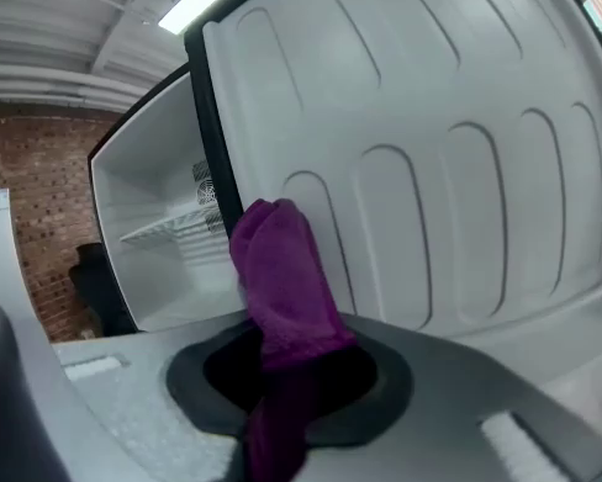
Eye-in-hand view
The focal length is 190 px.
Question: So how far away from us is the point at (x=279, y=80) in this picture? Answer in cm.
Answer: roughly 11.0 centimeters

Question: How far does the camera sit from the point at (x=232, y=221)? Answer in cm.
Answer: roughly 15.0 centimeters

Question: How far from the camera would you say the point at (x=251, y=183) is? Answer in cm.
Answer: roughly 13.3 centimeters

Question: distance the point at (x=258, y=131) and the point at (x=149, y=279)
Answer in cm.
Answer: roughly 44.8 centimeters

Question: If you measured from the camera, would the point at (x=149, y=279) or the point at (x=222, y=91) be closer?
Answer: the point at (x=222, y=91)

